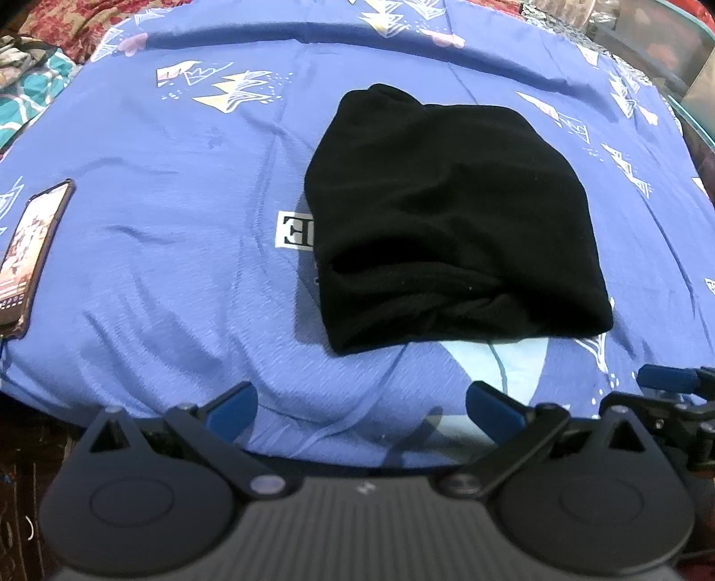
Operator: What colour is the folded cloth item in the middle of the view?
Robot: Black.
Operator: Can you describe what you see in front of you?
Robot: I see a folded black cloth item lying on a wrinkled blue printed sheet, with a phone at the left, some other fabrics and a clear container at the far edges, and my gripper at the bottom.
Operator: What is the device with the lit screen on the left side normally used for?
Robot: It looks like a smartphone, which is normally used for calling, messaging and viewing apps.
Operator: For this photo, is the spot at 378,190 or the spot at 512,556 closer to the camera?
Robot: the spot at 512,556
Operator: what depth is the wrinkled blue printed bedsheet at 178,178 at
Robot: 23 centimeters
Operator: closer to camera: the spot at 480,136 or the spot at 269,368?
Robot: the spot at 269,368
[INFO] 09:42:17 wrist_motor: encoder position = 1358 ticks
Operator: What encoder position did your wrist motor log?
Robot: My wrist motor logged an encoder position of 1358 ticks.
